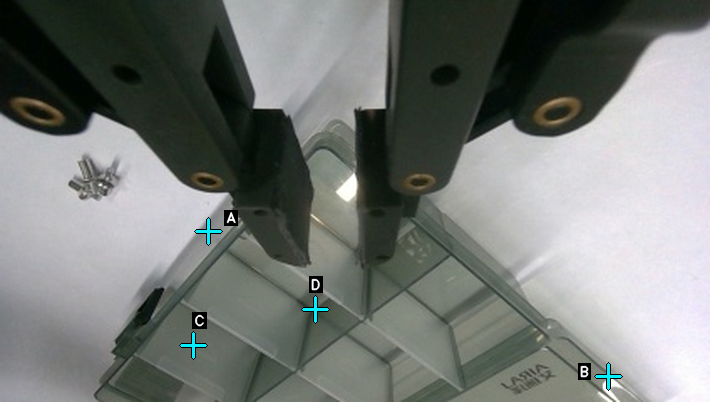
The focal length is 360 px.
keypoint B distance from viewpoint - 20.6 centimeters
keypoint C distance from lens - 19.7 centimeters
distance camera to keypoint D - 20.5 centimeters
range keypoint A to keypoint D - 7.2 centimeters
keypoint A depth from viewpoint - 19.0 centimeters
